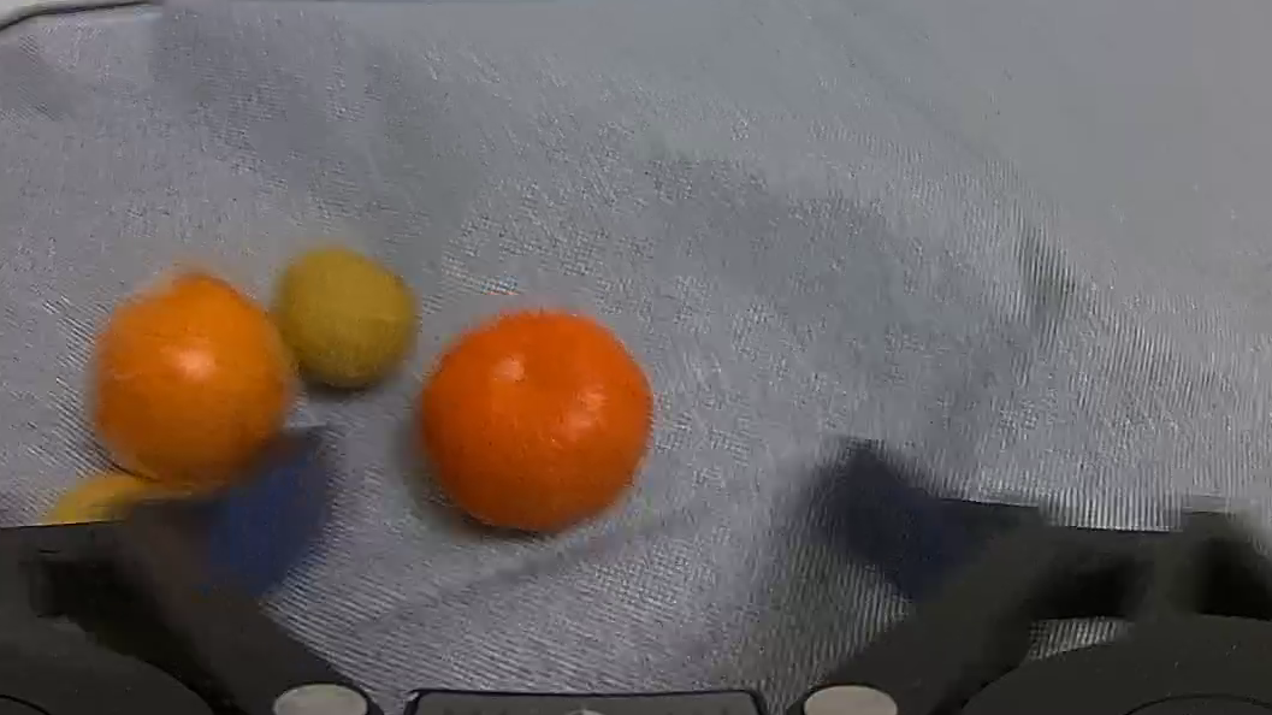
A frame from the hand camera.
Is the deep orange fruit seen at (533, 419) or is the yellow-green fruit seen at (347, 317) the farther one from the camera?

yellow-green fruit

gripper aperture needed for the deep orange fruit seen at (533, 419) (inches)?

1.4

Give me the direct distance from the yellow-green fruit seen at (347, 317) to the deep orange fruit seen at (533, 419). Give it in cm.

4.3

